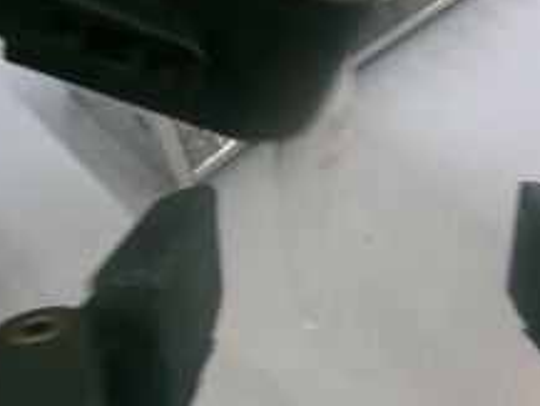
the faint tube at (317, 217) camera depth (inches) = 8.9
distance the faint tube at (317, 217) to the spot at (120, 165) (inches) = 3.7
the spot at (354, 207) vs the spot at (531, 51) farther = spot at (531, 51)
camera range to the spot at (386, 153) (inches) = 9.6
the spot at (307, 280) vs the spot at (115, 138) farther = spot at (115, 138)
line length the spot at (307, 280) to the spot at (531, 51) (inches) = 7.1
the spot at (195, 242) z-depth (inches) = 3.5
